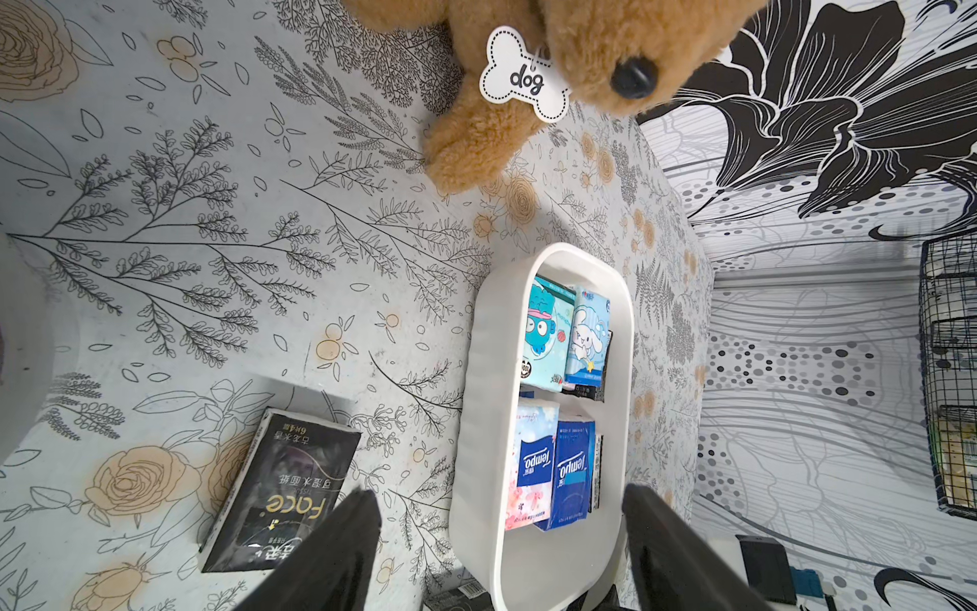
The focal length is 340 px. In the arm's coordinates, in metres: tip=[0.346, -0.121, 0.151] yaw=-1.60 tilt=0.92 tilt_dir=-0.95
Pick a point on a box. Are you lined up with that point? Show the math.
Box: pixel (476, 423)
Spot straight below the gripper: (325, 416)
Error right in the image ~ 0.096 m
Error up in the image ~ -0.020 m
Image right, in the arm's axes = (cos(yaw), sin(yaw)) = (cos(-1.60), sin(-1.60)) = (-0.029, -1.000)
Image up, in the arm's axes = (-sin(yaw), cos(yaw)) = (1.000, -0.029)
Move = error right * image right + error up * image up = 0.096 * (-0.029, -1.000) + (-0.020) * (1.000, -0.029) = (-0.023, -0.095) m
Target = tip + move = (0.346, -0.121) + (-0.023, -0.095) = (0.323, -0.216) m
Distance to move = sqrt((-0.023)**2 + (-0.095)**2) = 0.098 m
Lined up (within 0.02 m)? 0.098 >= 0.02, so no
